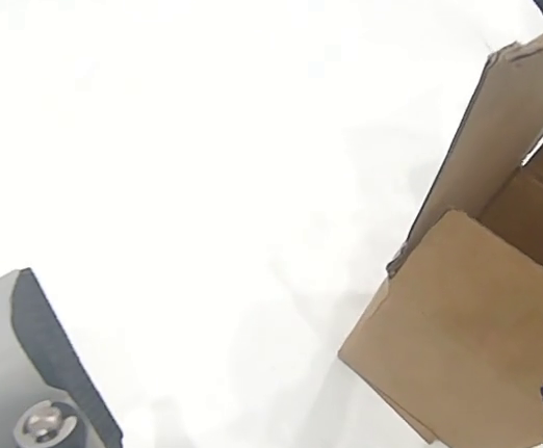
> Please report the distance between the lens and the spot at (x=318, y=304).
(a) 23.8 centimetres
(b) 13.3 centimetres
a
> Could you estimate how far the spot at (x=526, y=34) is from the camera?
(a) 36.1 centimetres
(b) 17.3 centimetres
(c) 157.0 centimetres
(d) 75.3 centimetres
a
> Estimate the distance between the camera and the spot at (x=302, y=290).
(a) 48.7 centimetres
(b) 24.1 centimetres
(c) 16.9 centimetres
(d) 34.2 centimetres
b
> Compute the depth of the spot at (x=42, y=240) in camera coordinates.
(a) 24.6 centimetres
(b) 2.5 centimetres
(c) 5.4 centimetres
(d) 11.5 centimetres
a
> Of the spot at (x=337, y=54) and the spot at (x=432, y=323), which one is farther from the camera?
(a) the spot at (x=432, y=323)
(b) the spot at (x=337, y=54)
b
> how far apart the spot at (x=526, y=34) and the spot at (x=432, y=323)
(a) 20.9 centimetres
(b) 29.5 centimetres
(c) 41.7 centimetres
b
> Can you tell how far the spot at (x=210, y=146) is from the camera?
(a) 28.3 centimetres
(b) 52.4 centimetres
a
